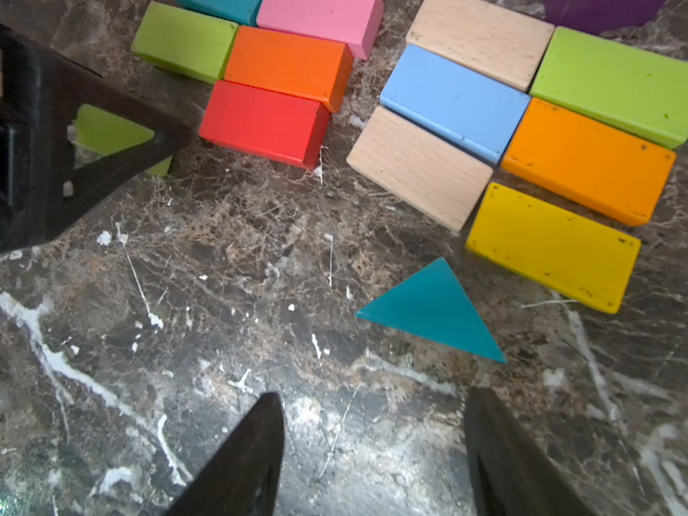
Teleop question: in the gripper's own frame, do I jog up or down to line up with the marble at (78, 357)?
In the gripper's own frame, the vertical direction toward the marble at (78, 357) is down.
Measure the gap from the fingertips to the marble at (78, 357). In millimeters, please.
The fingertips are 190 millimeters from the marble at (78, 357).
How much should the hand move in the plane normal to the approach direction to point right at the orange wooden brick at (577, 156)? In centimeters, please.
The sideways and vertical offset from the gripper's axis to the orange wooden brick at (577, 156) is 8.0 centimeters to the right and 4.3 centimeters up.
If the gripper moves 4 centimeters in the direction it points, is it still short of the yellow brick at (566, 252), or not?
Yes
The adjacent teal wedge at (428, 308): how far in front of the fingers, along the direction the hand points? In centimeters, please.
3.8 centimeters more.
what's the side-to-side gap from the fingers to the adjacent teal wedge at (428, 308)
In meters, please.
Something like 0.018 meters to the right.
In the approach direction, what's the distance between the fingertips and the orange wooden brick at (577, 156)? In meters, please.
Estimated 0.073 meters.
